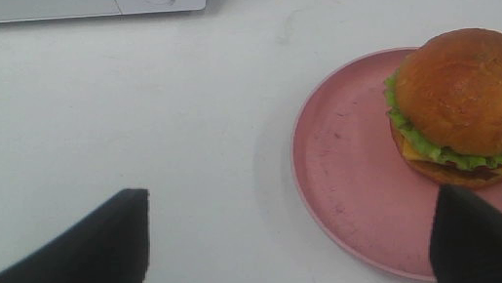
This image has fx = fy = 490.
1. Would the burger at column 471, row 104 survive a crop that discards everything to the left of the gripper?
Yes
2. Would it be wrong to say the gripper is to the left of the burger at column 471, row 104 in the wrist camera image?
No
